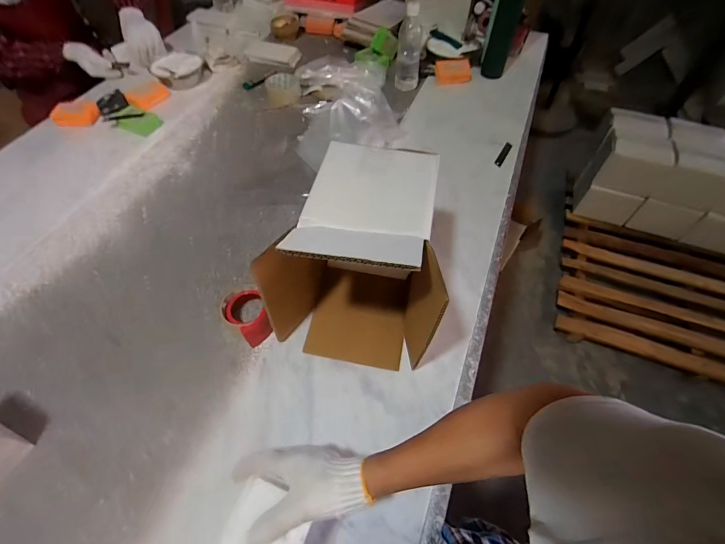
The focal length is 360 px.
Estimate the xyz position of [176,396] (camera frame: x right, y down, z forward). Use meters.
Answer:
(-0.292, 0.195, 0.567)

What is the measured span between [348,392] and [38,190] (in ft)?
2.812

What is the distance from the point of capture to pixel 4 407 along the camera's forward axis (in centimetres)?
54.8

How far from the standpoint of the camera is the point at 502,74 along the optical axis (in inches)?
46.51

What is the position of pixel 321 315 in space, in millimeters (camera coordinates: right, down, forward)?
(-70, 74, 620)

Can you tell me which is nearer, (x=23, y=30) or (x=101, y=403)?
(x=101, y=403)

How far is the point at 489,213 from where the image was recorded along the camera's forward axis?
769 millimetres

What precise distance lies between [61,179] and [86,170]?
5.6 cm

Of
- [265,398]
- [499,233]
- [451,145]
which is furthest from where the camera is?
[451,145]

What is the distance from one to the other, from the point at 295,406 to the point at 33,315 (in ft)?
1.674

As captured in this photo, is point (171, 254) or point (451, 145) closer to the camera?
point (171, 254)

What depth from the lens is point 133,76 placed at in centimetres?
111.3

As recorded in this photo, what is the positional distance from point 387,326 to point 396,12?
3.728 feet

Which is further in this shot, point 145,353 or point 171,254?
point 171,254

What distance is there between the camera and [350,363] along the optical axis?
0.587 metres

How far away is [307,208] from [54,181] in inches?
30.05

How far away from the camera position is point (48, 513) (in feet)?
1.563

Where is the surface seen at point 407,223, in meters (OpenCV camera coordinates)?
(0.055, -0.060, 0.447)

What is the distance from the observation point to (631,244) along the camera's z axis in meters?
1.760

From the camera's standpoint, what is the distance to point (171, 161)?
0.891 metres

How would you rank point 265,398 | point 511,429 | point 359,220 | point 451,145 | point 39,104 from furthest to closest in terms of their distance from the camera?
point 39,104
point 451,145
point 265,398
point 359,220
point 511,429

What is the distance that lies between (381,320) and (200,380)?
1.000ft

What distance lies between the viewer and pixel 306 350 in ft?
1.956
